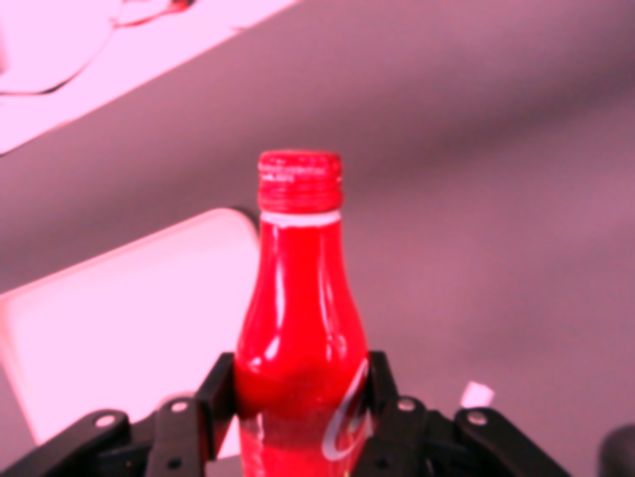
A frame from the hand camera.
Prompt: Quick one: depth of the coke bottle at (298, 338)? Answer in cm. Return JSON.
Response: {"estimate_cm": 12.1}

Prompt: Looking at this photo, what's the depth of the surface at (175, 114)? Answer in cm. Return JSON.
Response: {"estimate_cm": 40.9}

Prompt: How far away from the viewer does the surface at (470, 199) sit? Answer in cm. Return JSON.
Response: {"estimate_cm": 35.9}

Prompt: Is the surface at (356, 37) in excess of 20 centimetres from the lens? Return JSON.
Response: {"estimate": true}

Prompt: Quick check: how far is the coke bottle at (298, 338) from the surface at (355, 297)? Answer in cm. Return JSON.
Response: {"estimate_cm": 27.5}

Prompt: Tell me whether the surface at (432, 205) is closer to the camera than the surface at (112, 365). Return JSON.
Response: {"estimate": true}

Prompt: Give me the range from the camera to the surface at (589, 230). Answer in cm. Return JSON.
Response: {"estimate_cm": 34.1}

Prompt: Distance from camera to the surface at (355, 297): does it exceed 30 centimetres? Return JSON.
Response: {"estimate": true}

